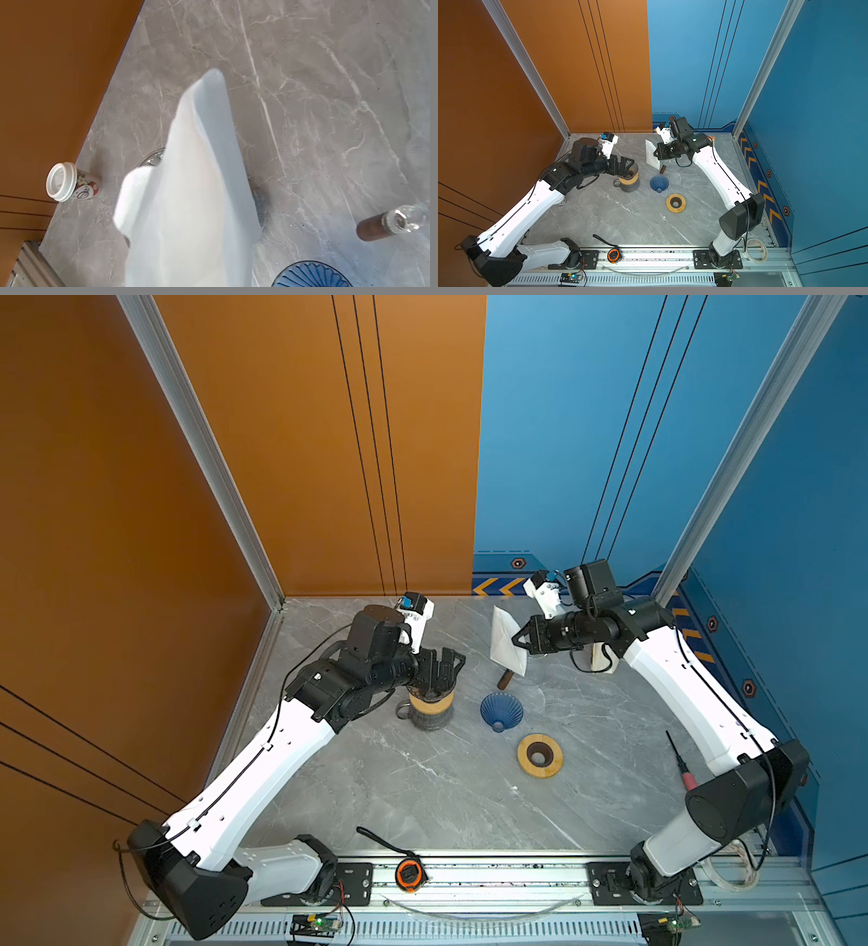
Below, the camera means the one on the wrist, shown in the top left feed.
**Question:** Give the depth of the paper cup at pixel (70, 186) relative to the camera. In cm, please. Use a full sentence.
**Answer:** Seen from the camera, the paper cup at pixel (70, 186) lies at a depth of 51.5 cm.

**Question:** What does the paper cup at pixel (70, 186) measure across, in cm? Use a full sentence.
**Answer:** The paper cup at pixel (70, 186) is approximately 6.4 cm in width.

